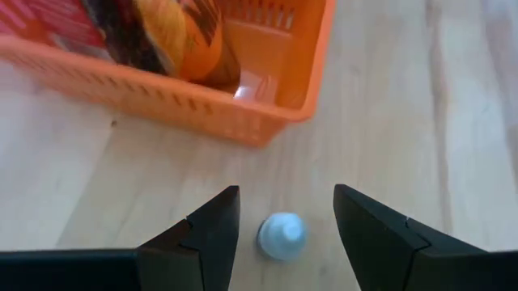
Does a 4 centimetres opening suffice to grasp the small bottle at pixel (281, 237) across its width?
yes

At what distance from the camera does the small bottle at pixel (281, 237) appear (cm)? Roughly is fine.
11 centimetres

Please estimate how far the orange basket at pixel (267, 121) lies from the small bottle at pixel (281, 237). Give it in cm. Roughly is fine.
5 centimetres

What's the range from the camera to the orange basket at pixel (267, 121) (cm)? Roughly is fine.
10 centimetres

